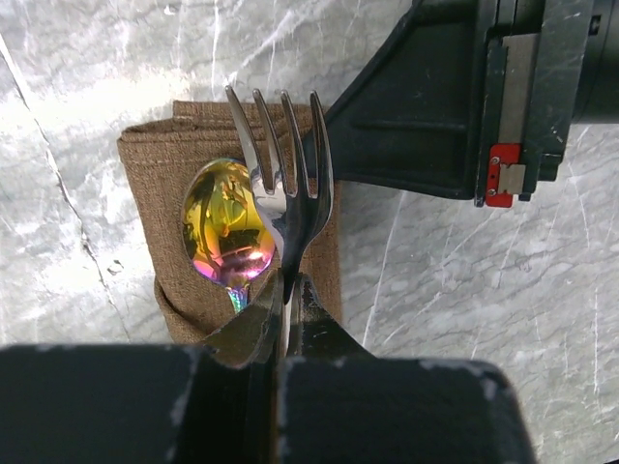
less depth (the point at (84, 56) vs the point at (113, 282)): the point at (84, 56)
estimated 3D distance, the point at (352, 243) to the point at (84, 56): 5.9 in
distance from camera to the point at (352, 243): 8.1 in
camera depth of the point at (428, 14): 4.7 in
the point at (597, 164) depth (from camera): 8.4 in
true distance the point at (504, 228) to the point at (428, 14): 5.5 in
